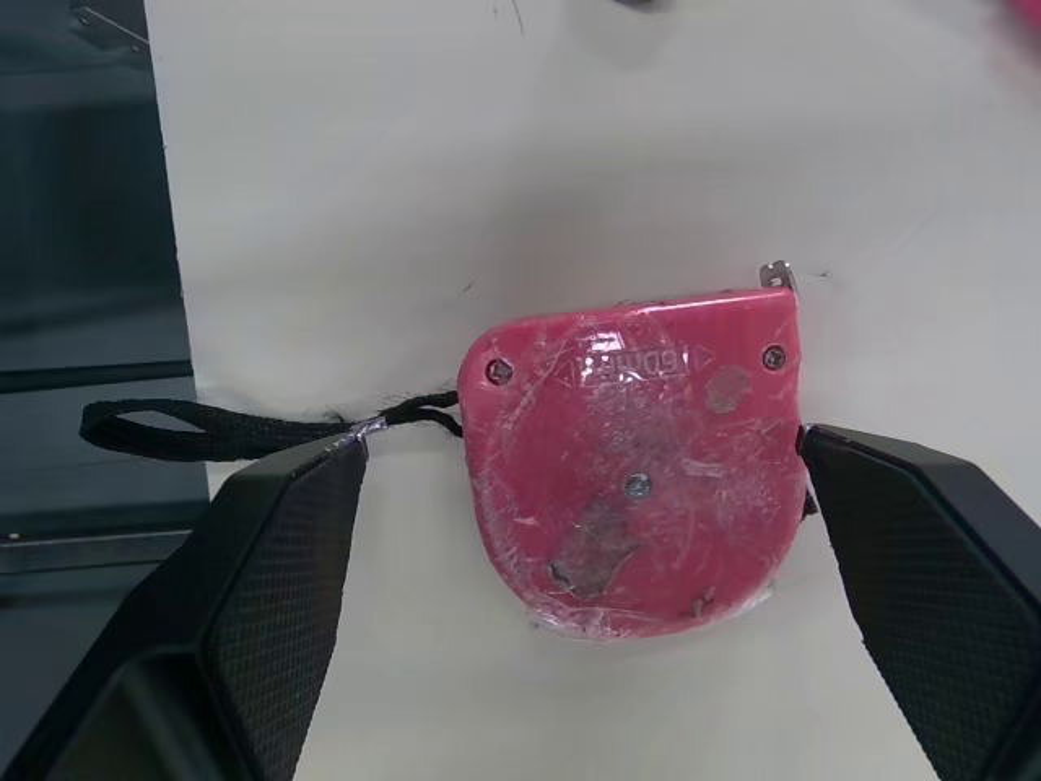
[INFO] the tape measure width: 5.3cm
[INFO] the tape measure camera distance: 9.7cm
